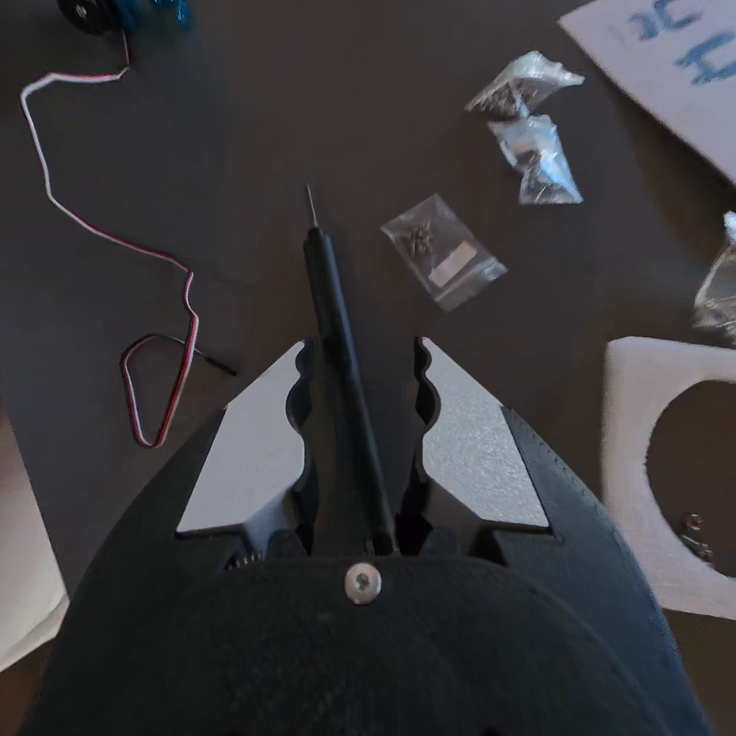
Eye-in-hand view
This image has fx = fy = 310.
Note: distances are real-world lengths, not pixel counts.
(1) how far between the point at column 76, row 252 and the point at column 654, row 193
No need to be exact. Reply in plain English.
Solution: The distance of the point at column 76, row 252 from the point at column 654, row 193 is about 33 cm.
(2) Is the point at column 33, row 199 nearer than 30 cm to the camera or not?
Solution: Yes.
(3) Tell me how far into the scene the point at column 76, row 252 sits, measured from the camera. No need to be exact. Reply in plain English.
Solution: The point at column 76, row 252 lies at roughly 17 cm from the camera.
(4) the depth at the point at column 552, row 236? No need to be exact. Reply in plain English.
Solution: The point at column 552, row 236 has a depth from the camera of 17 cm.
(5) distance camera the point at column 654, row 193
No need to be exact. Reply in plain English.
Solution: The range from the camera to the point at column 654, row 193 is 18 cm.
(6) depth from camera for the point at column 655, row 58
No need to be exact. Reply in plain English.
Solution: From the look of it, the point at column 655, row 58 is 19 cm from the camera.
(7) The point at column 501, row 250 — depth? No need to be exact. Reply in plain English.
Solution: The camera sees the point at column 501, row 250 at a depth of 17 cm.
